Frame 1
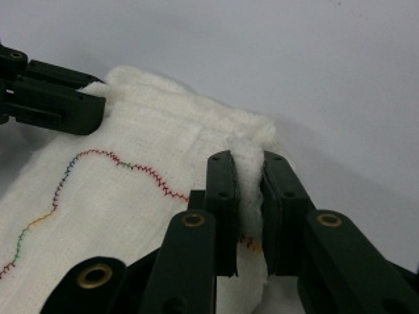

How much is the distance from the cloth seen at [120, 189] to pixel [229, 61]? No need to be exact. Straight line: 94 mm.
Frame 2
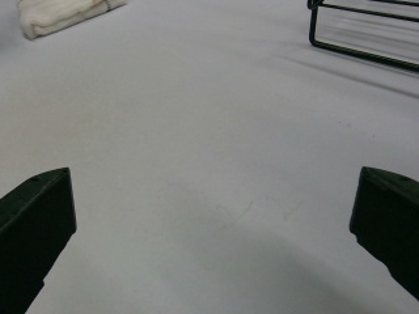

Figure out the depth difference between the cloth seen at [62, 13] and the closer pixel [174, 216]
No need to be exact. By about 180 mm.
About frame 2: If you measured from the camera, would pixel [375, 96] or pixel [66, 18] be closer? Pixel [375, 96] is in front.
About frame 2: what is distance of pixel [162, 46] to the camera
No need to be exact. It's 275 mm away.
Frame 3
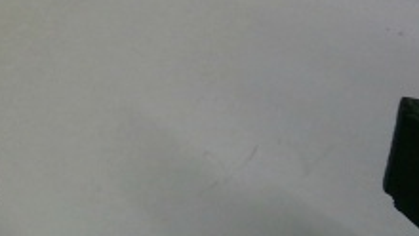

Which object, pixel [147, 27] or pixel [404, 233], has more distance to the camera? The more distant is pixel [147, 27].
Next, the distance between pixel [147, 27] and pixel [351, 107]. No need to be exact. Somewhere around 96 mm.
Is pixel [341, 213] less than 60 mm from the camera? Nope.
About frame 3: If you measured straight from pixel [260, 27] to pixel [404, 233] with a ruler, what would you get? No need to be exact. 98 mm
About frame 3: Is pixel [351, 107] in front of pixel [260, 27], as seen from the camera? Yep.
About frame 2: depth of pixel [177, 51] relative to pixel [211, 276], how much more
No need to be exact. My estimate is 131 mm.
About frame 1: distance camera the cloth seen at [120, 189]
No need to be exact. Its depth is about 115 mm.
